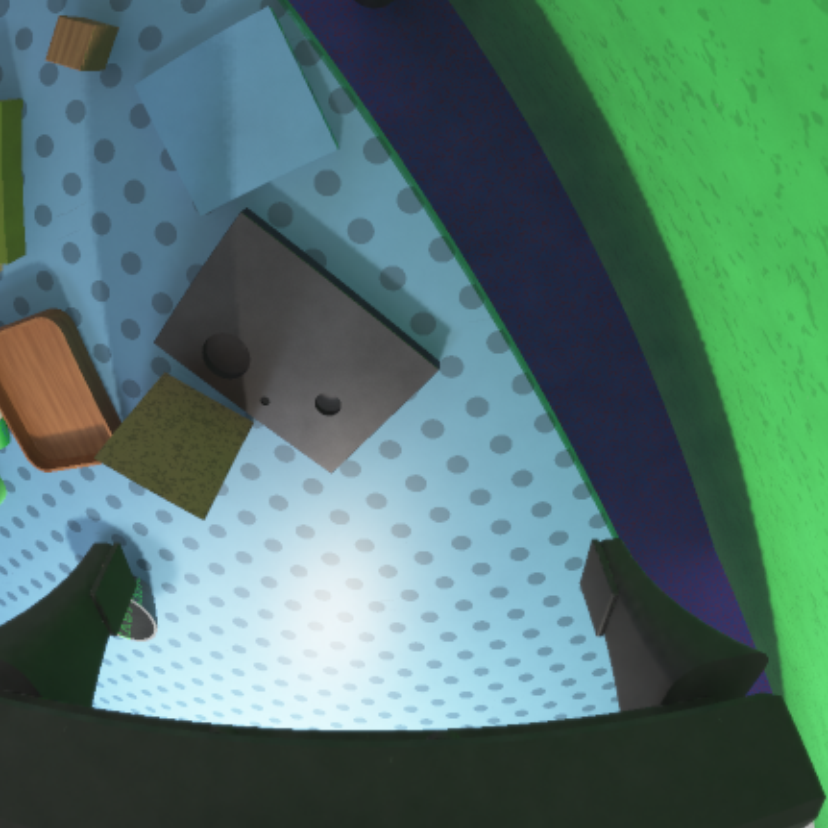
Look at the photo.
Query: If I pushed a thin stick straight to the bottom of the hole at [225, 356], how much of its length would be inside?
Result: 0.9 cm.
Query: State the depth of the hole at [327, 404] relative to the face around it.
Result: 0.6 cm.
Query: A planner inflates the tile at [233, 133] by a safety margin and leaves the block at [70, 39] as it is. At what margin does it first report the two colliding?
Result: 3.1 cm.
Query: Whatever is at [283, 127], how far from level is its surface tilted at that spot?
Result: 0 degrees.
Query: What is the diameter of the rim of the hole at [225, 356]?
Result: 3.8 cm.
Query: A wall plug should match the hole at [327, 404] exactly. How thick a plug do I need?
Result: 2.0 cm.
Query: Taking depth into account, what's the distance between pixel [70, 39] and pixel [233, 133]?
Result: 13.3 cm.
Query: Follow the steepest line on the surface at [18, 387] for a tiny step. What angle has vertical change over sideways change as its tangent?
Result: 0 degrees.
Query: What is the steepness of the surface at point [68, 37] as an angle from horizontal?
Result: 0 degrees.
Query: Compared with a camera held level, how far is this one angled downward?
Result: 58 degrees.
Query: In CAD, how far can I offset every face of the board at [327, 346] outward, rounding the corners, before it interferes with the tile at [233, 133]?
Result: 0.9 cm.
